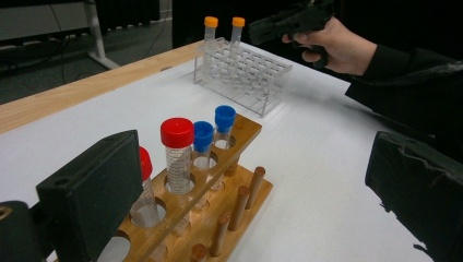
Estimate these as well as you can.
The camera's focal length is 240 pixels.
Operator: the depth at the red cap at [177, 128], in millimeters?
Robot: 146 millimeters
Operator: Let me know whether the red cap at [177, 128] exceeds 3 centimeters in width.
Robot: No
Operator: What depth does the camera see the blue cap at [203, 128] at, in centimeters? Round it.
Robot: 17 centimeters
